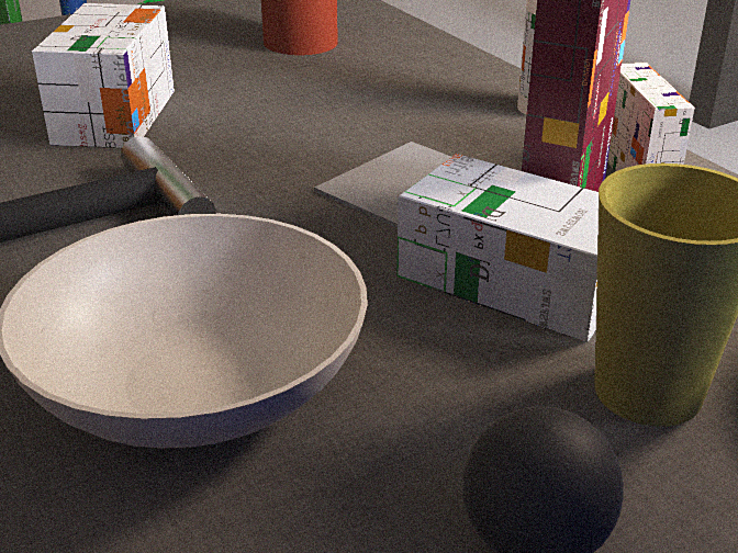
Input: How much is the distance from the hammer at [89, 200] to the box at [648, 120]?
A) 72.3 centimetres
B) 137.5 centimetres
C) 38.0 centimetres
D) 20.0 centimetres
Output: C
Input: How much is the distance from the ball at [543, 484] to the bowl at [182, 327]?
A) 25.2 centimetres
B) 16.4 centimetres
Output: A
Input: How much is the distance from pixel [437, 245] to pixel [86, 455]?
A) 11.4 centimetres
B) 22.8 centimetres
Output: B
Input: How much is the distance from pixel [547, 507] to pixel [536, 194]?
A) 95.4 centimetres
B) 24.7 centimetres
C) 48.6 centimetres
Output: B
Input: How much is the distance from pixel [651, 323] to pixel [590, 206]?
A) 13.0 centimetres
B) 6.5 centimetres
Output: A
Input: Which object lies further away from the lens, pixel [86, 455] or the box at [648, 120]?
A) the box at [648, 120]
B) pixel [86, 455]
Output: A
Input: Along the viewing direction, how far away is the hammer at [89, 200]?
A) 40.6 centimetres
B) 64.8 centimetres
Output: B
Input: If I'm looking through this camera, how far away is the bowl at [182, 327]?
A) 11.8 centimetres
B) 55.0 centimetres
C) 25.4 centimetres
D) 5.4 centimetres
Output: B
